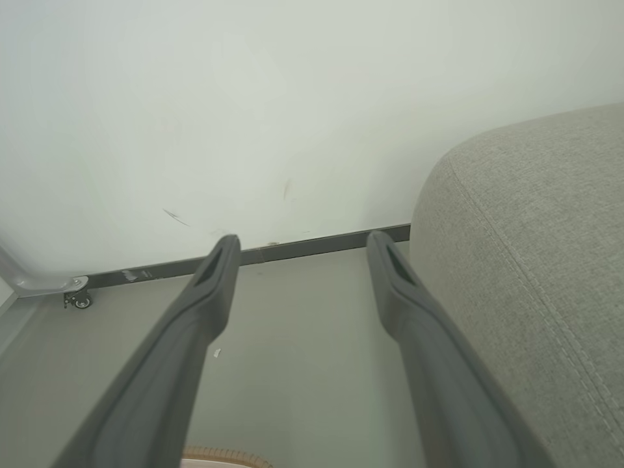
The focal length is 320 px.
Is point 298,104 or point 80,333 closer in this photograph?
point 298,104

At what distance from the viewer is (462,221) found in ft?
0.967

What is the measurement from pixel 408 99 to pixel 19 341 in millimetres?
1006

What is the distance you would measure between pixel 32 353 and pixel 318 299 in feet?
2.246

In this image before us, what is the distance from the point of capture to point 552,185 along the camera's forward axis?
25.0cm

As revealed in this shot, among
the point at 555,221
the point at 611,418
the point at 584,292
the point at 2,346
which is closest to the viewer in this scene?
the point at 611,418

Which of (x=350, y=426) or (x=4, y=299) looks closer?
(x=350, y=426)

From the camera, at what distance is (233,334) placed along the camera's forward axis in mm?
617

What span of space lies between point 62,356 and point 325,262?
0.632 metres

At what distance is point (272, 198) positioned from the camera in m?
0.643

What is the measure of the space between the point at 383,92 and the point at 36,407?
86.9cm

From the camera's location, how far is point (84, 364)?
2.059ft

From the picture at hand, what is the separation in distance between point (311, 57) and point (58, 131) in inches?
18.43

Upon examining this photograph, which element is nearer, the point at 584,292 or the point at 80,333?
the point at 584,292

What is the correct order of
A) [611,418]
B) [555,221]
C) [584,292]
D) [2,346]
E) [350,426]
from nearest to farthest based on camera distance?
[611,418], [584,292], [555,221], [350,426], [2,346]

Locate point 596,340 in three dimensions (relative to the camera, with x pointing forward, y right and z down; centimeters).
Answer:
(16.4, 14.3, 5.4)

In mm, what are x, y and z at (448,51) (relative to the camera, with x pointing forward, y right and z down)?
(509, 202, -271)

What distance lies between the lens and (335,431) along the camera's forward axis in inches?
17.40

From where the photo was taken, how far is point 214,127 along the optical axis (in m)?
0.564

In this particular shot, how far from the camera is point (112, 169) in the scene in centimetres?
60.0

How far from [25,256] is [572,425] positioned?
38.92 inches

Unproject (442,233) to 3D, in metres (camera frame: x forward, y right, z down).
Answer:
(0.329, 0.128, 0.000)

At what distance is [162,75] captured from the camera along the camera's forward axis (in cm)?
51.6
